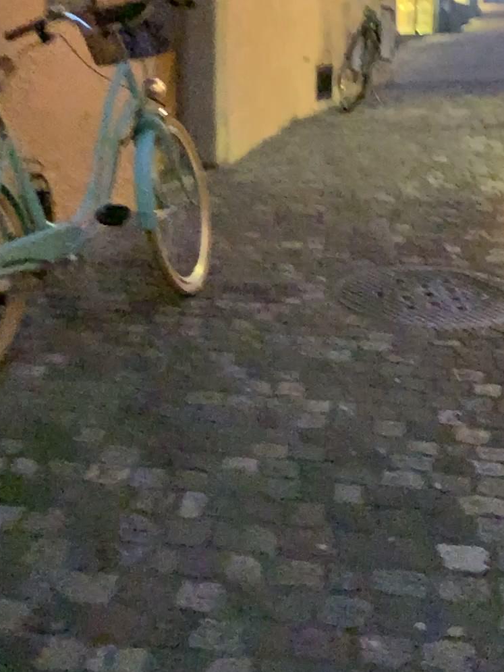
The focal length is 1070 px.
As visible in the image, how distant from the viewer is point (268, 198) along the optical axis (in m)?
4.84

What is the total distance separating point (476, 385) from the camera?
2.98 meters

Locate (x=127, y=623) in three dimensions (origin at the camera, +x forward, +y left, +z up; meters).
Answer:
(1.99, 0.23, -0.52)

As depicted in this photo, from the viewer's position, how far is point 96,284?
3.67 m

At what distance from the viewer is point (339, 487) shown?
245cm

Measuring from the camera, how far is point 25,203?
313cm

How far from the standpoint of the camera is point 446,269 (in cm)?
391

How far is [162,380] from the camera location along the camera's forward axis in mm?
2961

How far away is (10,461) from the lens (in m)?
2.54

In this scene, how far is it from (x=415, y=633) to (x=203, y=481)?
66 centimetres

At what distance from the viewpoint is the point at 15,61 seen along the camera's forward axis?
377 cm

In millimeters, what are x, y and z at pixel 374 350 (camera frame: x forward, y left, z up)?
(3201, -366, -41)

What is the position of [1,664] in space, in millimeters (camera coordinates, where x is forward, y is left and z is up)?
(1884, 432, -561)
